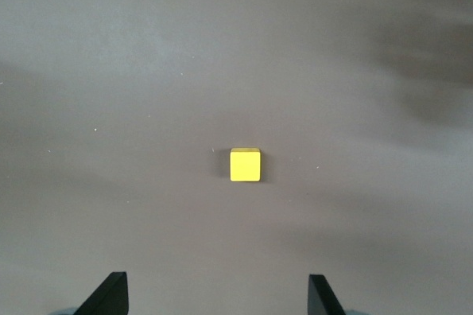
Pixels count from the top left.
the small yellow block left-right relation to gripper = right
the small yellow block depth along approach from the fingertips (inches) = 14.0
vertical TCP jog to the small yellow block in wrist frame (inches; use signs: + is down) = -1.1
